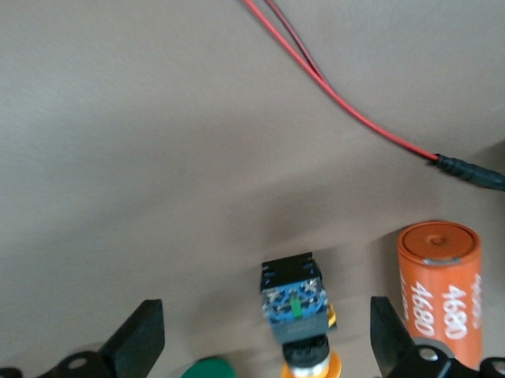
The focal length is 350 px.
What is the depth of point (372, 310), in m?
0.142
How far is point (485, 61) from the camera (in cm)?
19.4
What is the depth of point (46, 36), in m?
0.168
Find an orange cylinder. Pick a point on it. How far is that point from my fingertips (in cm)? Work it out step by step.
Where the fingertips would meet: pixel (269, 305), depth ≈ 16.4 cm
Orange cylinder: pixel (440, 252), depth ≈ 19.2 cm
Forward = object depth - fingertip depth = 19.2 - 16.4 = 2.8 cm
Right of the fingertips ≈ 9.2 cm
Down from the fingertips ≈ -1.8 cm
Distance = √(forward² + right² + down²) = √(2.8² + 9.2² + (-1.8)²) = 9.8 cm
